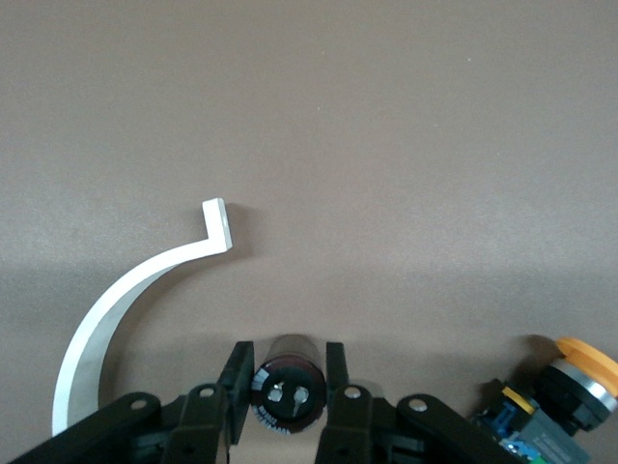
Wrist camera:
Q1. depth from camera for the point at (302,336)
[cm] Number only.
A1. 19.0

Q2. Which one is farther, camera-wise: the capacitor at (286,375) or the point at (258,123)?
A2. point at (258,123)

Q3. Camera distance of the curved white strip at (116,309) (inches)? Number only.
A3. 6.8

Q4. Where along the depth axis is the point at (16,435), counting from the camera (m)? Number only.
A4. 0.183

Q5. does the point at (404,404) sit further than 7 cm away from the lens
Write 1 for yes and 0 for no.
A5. 1

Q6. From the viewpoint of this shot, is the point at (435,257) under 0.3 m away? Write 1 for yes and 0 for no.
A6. 1

